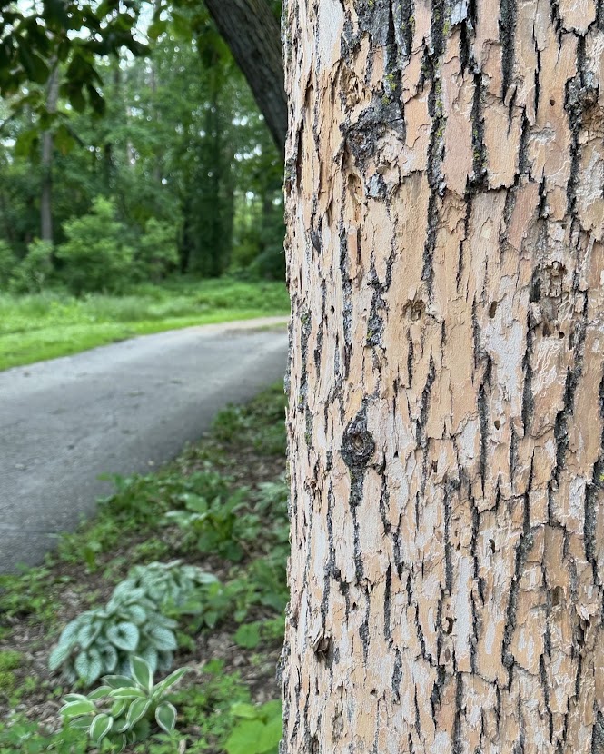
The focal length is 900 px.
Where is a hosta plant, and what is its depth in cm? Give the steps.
Pixel: (127, 625)
Opposite edges: (64, 674), (200, 570)
Apparent size = sqrt((200 - 64)^2 + (674 - 570)^2) = 171 px
True size ≈ 50.0 cm
Distance from the camera = focal length * true size / apparent size = 900 * 50.0 / 171 = 263.2 cm
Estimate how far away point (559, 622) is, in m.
2.095
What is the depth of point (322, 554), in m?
2.143
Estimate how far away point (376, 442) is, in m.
2.114
